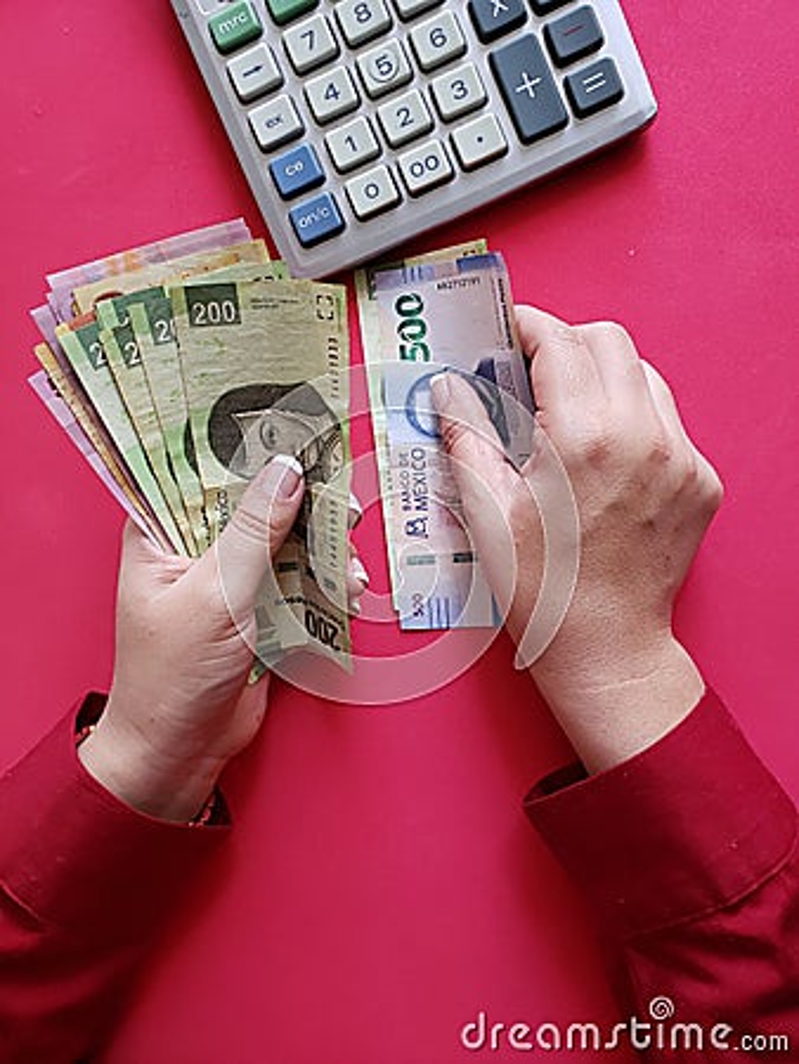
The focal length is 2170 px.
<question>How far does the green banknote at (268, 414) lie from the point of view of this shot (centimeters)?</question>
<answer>Roughly 79.0cm</answer>
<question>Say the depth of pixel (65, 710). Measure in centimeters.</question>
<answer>Roughly 82.5cm</answer>
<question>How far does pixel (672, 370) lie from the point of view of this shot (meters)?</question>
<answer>Roughly 0.816m</answer>
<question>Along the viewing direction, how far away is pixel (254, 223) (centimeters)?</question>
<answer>Roughly 83.0cm</answer>
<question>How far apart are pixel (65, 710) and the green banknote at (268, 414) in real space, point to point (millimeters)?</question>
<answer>Roughly 140mm</answer>
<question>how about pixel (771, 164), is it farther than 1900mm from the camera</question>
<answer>No</answer>
